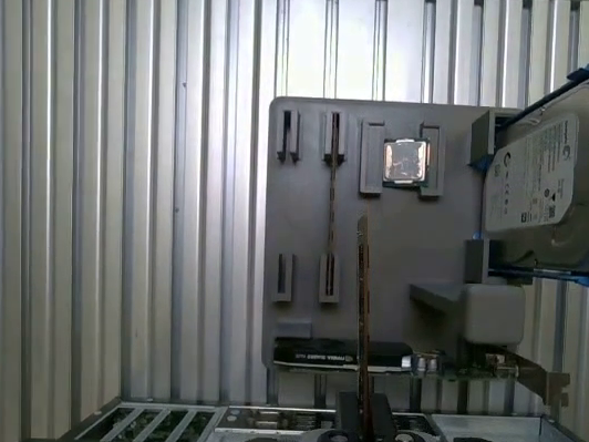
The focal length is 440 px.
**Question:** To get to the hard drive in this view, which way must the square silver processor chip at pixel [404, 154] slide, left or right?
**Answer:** right

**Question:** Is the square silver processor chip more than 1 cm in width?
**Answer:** yes

